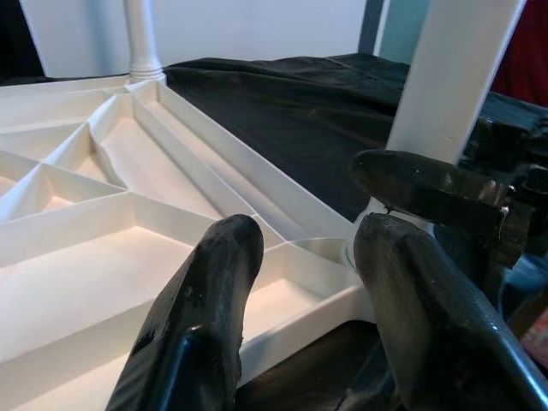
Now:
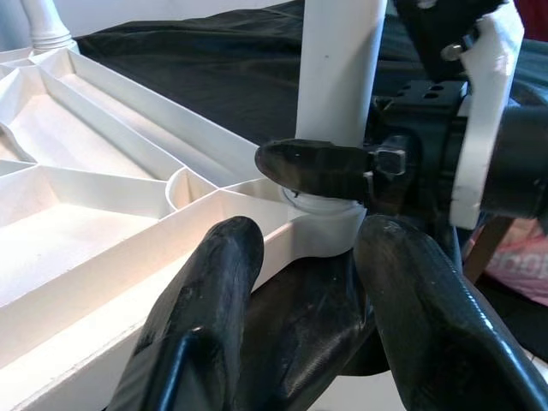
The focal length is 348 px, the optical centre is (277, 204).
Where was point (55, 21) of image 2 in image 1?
[152, 57]
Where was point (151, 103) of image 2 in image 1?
[226, 141]
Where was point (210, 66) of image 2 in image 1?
[277, 108]
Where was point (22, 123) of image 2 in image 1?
[111, 144]
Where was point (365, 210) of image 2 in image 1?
hidden
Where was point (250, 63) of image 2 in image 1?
[315, 111]
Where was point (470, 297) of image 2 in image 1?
on the gripper
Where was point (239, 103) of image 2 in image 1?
[302, 149]
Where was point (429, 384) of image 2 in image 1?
on the gripper
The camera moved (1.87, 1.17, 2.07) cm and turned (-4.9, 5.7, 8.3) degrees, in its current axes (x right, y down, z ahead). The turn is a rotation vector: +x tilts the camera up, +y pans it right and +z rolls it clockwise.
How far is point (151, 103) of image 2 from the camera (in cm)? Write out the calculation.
Same point in image 1: (226, 141)
Lens distortion: small
Corrected for the turn = (226, 141) rotated by (4.9, -5.7, -8.3) degrees = (178, 119)
Parallax in x = 178 - 151 = 27 px
Pixels from centre = 178 - 277 = -99 px
Depth = (focal length * move right - pixels from centre * move ahead) / parallax = (348 * 1.87 - (-99) * 2.07) / 27 = (650.76 - (-204.93)) / 27 = 855.69 / 27 = 31.7 cm
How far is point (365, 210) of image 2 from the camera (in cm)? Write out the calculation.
Same point in image 1: hidden, so can't triangulate
Estimated depth: about 19.7 cm
